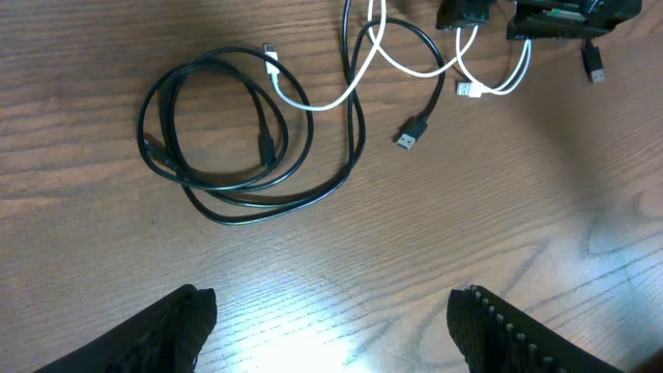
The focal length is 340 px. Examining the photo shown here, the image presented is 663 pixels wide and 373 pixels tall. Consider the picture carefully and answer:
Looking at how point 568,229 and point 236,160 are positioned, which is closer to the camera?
point 236,160

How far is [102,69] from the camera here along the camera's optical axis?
0.789 ft

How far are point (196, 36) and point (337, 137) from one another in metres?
0.14

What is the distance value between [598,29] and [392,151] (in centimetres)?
16.7

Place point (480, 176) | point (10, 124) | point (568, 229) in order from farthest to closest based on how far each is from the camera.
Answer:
point (568, 229) → point (480, 176) → point (10, 124)

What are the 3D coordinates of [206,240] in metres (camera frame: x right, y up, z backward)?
(-0.097, -0.041, -0.255)

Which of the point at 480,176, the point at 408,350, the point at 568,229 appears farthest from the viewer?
the point at 568,229

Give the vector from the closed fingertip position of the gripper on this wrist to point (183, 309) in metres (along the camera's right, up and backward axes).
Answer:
(-0.038, 0.002, 0.009)

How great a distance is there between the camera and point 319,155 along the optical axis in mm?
286

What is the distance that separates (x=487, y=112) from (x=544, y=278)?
185 millimetres

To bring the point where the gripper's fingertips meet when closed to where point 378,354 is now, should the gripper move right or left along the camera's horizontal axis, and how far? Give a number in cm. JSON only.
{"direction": "right", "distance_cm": 3.9}

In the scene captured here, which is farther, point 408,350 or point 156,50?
point 408,350

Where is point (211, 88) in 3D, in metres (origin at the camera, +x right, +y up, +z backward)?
(-0.096, 0.077, -0.263)

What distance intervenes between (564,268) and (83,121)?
0.47 m

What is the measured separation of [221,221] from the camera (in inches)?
10.02

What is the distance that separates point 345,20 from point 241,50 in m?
0.09

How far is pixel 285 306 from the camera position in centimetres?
27.0

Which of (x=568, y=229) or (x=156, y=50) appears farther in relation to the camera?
(x=568, y=229)

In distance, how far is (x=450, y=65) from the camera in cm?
32.6

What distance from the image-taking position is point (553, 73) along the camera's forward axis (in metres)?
0.38

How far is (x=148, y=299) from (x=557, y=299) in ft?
1.29

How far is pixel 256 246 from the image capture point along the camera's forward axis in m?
0.27

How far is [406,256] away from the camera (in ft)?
1.00

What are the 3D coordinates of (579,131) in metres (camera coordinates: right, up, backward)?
(0.281, 0.064, -0.382)

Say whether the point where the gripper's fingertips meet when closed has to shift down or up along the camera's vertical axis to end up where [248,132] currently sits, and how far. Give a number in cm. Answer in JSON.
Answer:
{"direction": "up", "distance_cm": 7.7}

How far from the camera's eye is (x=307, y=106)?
0.28m

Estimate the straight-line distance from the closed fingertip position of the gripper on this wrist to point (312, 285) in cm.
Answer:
18.9
